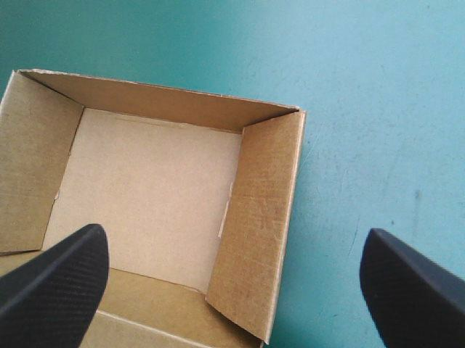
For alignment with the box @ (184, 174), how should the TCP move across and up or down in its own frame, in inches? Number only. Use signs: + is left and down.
(2.1, 3.4)
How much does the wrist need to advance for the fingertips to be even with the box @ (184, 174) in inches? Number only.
10.3
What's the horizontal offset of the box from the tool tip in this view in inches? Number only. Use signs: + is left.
2.1
